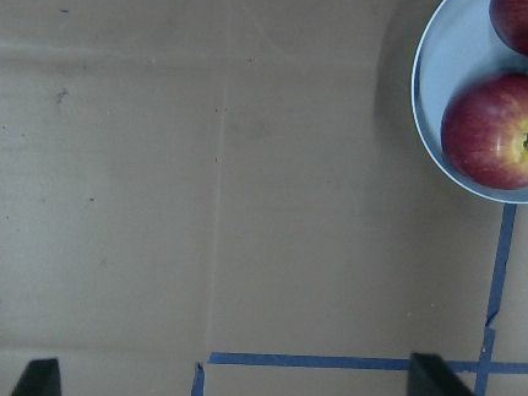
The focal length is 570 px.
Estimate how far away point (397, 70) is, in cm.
42.4
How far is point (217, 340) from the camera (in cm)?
46.0
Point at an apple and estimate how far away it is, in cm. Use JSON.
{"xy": [509, 126], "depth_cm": 36.2}
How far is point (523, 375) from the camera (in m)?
0.474
